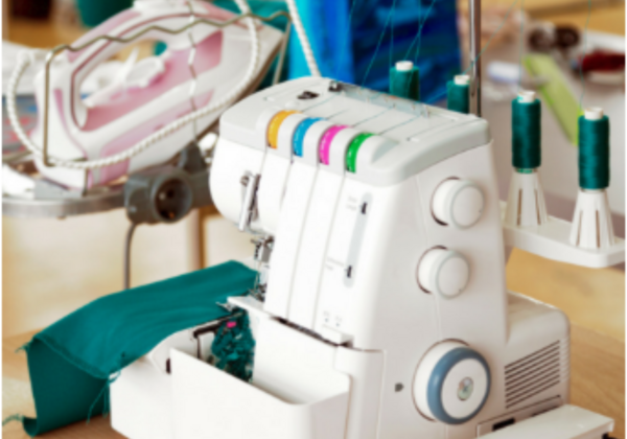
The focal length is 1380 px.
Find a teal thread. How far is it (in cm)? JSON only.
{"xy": [594, 153], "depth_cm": 112.7}
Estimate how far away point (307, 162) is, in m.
1.14
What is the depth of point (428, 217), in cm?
110.4
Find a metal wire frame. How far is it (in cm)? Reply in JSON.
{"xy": [144, 31], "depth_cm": 161.7}
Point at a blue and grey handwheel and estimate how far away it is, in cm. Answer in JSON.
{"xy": [451, 383], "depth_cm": 114.0}
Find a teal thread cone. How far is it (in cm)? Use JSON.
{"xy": [527, 133], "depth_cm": 117.3}
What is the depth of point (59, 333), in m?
1.30
